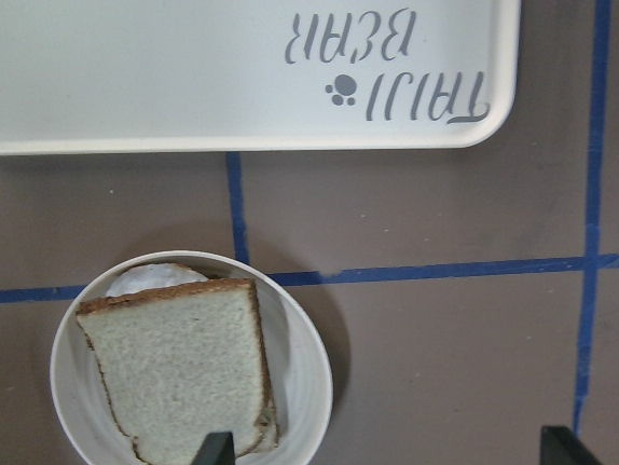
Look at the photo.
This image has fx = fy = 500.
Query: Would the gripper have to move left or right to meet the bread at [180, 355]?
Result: left
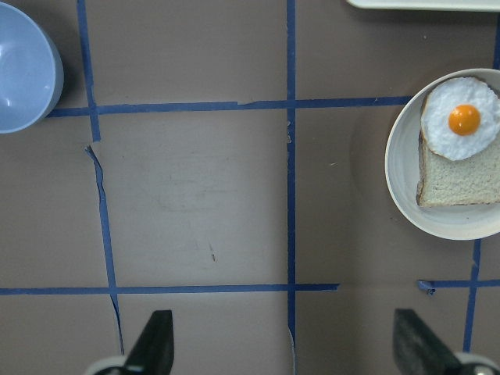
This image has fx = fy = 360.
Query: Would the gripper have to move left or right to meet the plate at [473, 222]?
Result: right
